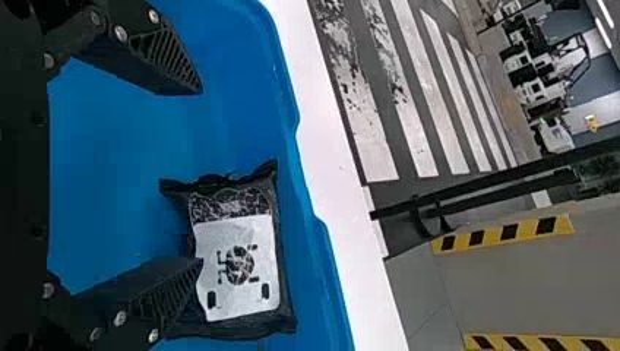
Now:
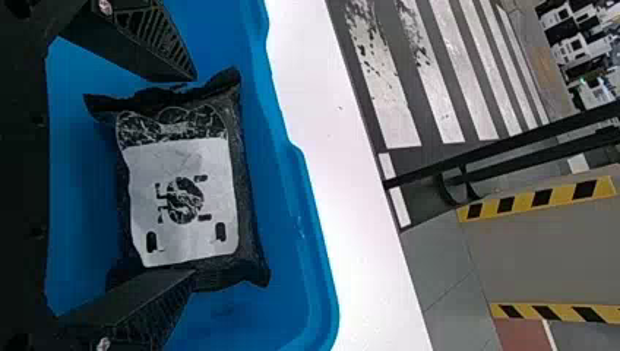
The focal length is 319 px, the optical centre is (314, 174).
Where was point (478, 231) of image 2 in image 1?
[451, 263]
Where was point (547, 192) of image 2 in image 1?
[514, 227]
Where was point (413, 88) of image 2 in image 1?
[391, 124]
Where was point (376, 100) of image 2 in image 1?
[357, 135]
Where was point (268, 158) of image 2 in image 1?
[298, 228]
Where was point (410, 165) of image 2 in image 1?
[388, 200]
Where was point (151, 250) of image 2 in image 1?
[210, 307]
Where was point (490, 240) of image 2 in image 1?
[463, 271]
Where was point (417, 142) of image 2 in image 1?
[395, 176]
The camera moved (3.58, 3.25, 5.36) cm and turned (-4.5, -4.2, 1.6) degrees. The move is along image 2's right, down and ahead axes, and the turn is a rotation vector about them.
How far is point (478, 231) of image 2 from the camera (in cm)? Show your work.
In image 1: (451, 263)
Lens distortion: small
Corrected for the turn = (451, 263) rotated by (4.5, 4.2, -1.6) degrees = (479, 235)
Disparity in y = 235 - 231 = 4 px, too small to triangulate
Depth ≈ 204.1 cm
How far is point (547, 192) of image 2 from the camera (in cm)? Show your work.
In image 1: (514, 227)
Lens distortion: small
Corrected for the turn = (514, 227) rotated by (4.5, 4.2, -1.6) degrees = (547, 197)
Disparity in y = 197 - 192 = 5 px, too small to triangulate
Depth ≈ 174.6 cm
